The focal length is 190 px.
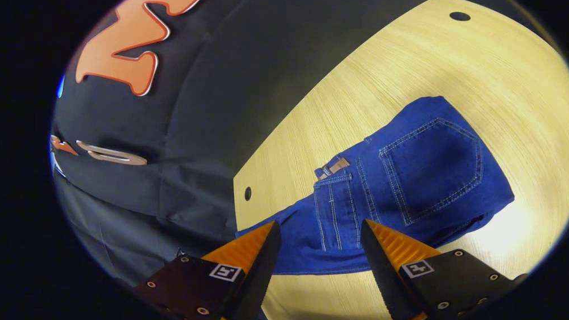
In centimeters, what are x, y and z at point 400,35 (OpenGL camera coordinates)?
(24.6, 32.2, -24.8)

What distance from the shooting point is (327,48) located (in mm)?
308

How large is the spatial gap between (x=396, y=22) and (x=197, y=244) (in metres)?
1.201

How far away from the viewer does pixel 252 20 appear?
21.5cm

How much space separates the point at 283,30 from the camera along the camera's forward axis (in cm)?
24.9

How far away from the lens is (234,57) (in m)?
0.277

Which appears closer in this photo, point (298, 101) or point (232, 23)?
point (232, 23)

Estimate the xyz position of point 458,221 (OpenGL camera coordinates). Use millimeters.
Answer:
(184, -85, -117)

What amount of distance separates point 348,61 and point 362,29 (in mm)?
110

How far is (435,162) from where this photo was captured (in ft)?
0.532

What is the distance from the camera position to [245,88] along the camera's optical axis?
353 mm

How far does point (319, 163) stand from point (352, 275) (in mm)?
245

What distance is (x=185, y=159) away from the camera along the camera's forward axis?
510 millimetres

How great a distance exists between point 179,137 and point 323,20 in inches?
17.87

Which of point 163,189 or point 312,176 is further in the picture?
point 163,189

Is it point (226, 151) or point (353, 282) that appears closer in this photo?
point (353, 282)

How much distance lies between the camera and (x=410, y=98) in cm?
22.0
